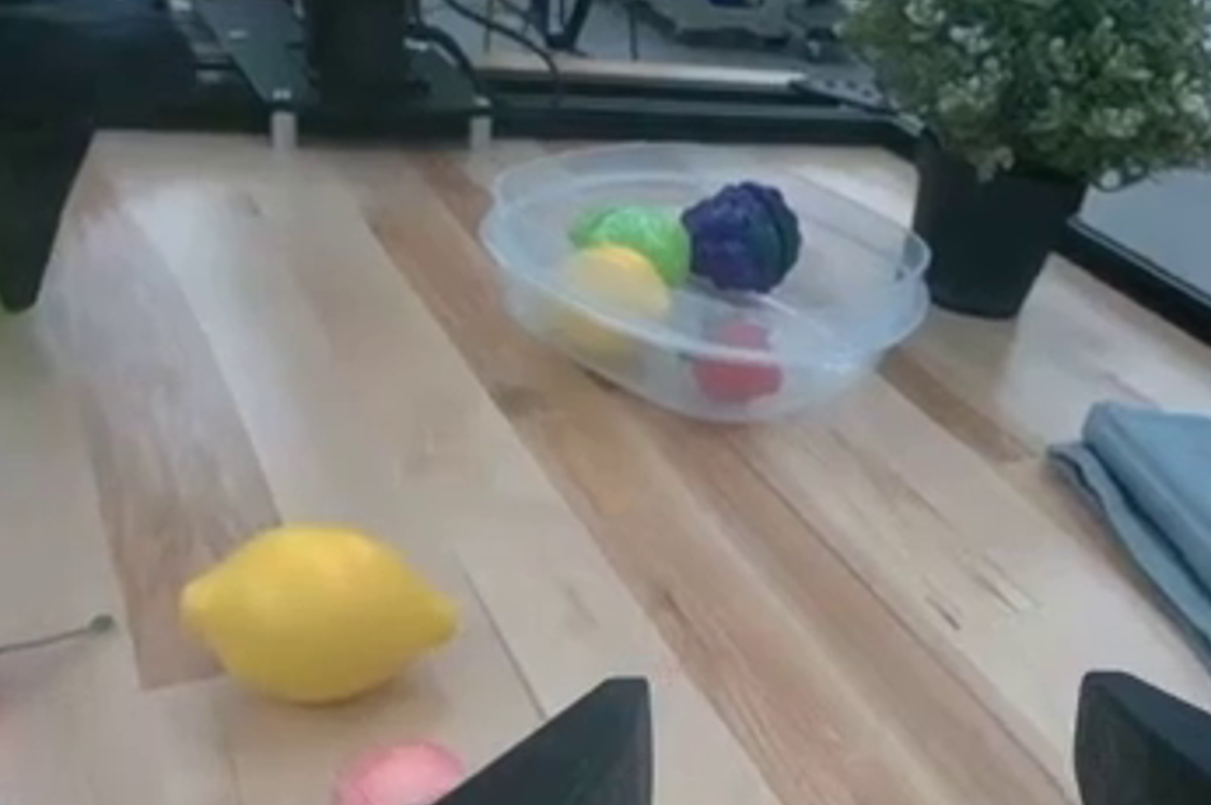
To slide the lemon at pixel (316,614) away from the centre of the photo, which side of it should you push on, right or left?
Right
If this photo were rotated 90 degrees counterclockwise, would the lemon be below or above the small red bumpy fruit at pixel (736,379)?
Below
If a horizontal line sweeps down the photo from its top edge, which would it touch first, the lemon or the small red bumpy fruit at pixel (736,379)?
The small red bumpy fruit
